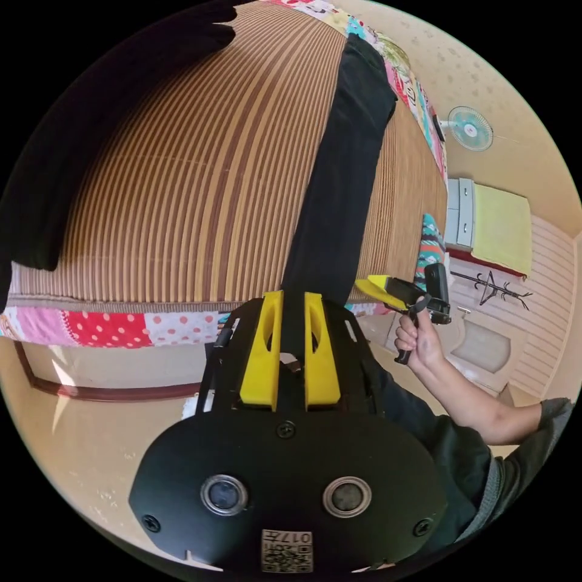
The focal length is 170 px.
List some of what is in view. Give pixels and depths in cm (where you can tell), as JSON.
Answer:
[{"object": "cabinet", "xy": [465, 212]}, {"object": "fan", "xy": [470, 127]}, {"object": "patchwork quilt", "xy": [120, 321]}, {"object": "patterned pillow", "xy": [429, 249], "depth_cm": 55.0}, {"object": "black pants", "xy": [339, 193], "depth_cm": 24.4}, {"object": "striped bamboo mat", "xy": [199, 182], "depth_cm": 15.0}]

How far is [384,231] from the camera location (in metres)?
0.354

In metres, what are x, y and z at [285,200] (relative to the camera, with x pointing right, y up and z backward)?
(-0.010, 0.134, -0.216)

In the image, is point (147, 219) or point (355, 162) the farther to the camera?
point (355, 162)

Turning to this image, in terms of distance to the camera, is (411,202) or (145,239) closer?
(145,239)

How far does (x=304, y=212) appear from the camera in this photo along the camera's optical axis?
232mm

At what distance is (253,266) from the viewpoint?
0.220 meters

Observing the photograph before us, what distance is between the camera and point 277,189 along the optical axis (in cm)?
20.5

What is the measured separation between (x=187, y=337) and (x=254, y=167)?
0.242m

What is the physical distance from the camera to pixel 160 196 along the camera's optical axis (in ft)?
0.430

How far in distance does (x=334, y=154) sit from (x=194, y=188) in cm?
22.5

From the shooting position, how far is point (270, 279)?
24.0cm

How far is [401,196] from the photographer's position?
382 mm

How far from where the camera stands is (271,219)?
0.702 feet

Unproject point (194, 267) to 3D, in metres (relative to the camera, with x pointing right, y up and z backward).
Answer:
(-0.114, 0.035, -0.179)

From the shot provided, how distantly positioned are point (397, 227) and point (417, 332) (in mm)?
295

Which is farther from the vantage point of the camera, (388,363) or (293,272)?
(388,363)
